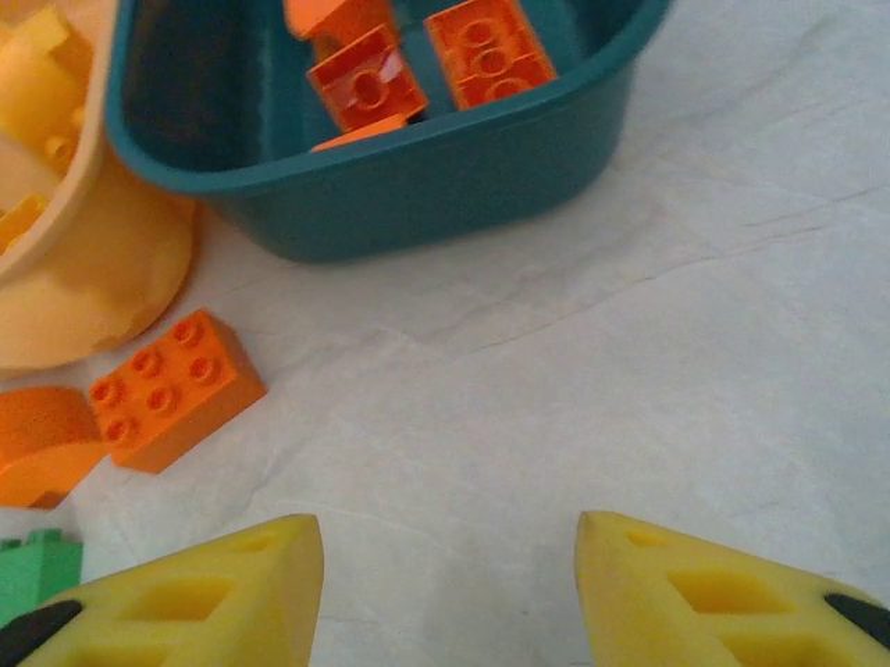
**Question:** Suppose the robot spins its wrist half a turn around the camera's viewing axis. Would the green brick at pixel <38, 569> then appear left or right of the orange brick at pixel <187, 382>?
[A] left [B] right
**Answer:** B

**Question:** Would turning the camera right reduce the error in centring the orange brick at pixel <187, 382>?
[A] yes [B] no
**Answer:** B

**Question:** If a banner gradually covered the image from the top down, which of the orange brick at pixel <187, 382> or the green brick at pixel <38, 569> would be hidden first?
[A] the green brick [B] the orange brick
**Answer:** B

